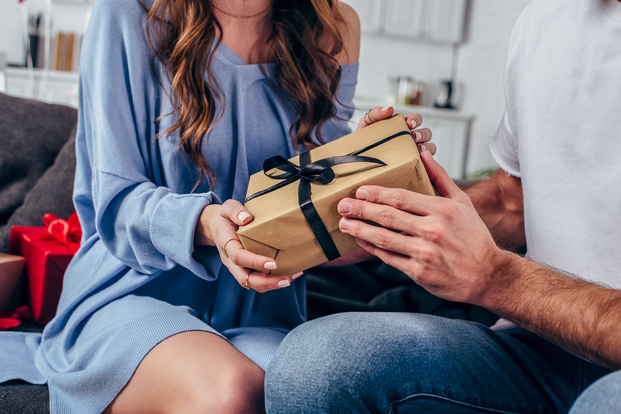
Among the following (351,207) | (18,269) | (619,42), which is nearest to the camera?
(351,207)

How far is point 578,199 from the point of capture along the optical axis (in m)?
1.03

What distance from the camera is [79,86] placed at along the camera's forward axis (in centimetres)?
115

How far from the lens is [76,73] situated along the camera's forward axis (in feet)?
14.5

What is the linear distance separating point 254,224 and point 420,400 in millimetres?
327

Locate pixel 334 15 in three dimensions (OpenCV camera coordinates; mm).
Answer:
(55, -441, 1306)

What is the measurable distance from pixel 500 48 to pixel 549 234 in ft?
13.4

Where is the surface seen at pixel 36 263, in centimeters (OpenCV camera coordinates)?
(-63, 13, 129)

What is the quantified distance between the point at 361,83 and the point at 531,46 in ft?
14.2

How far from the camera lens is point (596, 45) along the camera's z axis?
3.42 ft

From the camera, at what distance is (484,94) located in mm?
4918

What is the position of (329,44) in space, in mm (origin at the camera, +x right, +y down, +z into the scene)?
(44, -380, 1322)

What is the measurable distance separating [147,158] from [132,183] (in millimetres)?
83

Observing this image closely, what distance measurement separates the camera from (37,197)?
1542 millimetres

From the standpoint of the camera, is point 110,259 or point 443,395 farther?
point 110,259

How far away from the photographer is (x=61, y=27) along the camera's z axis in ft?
15.6

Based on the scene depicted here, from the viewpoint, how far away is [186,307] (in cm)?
103

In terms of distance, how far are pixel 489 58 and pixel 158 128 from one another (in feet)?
14.3

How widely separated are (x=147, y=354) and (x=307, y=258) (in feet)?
0.97

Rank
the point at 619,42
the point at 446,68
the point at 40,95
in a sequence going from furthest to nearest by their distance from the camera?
the point at 446,68 → the point at 40,95 → the point at 619,42

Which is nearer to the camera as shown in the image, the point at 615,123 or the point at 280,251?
the point at 280,251

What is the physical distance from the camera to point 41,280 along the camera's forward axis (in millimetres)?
1278

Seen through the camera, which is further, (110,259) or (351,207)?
(110,259)
